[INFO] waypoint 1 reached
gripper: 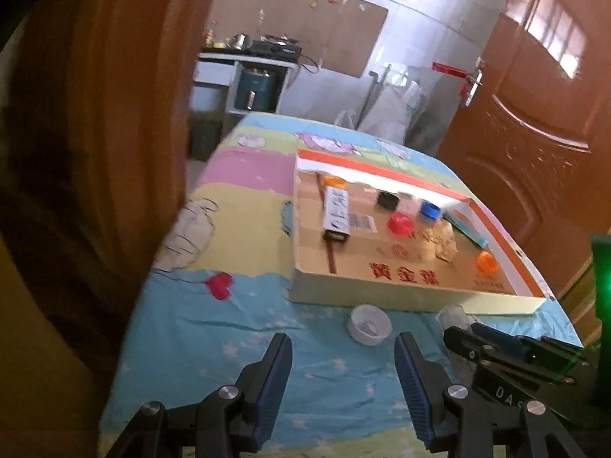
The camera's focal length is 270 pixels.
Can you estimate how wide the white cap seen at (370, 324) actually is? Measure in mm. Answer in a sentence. The real-world width of the white cap seen at (370, 324) is close to 31 mm.
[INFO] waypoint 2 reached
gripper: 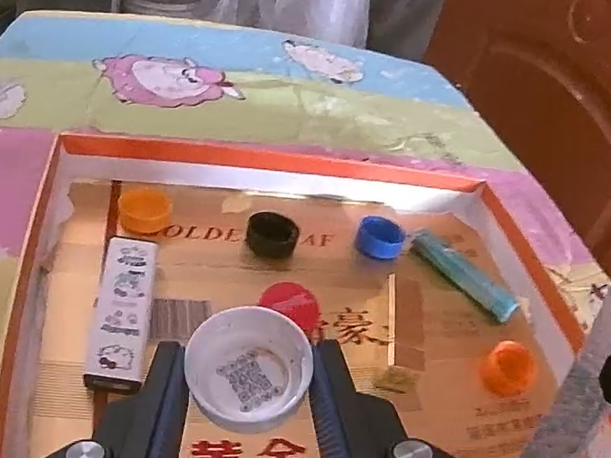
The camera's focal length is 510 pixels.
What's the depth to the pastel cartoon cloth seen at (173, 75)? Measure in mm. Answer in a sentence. From where the picture was taken, the pastel cartoon cloth seen at (173, 75) is about 451 mm away.
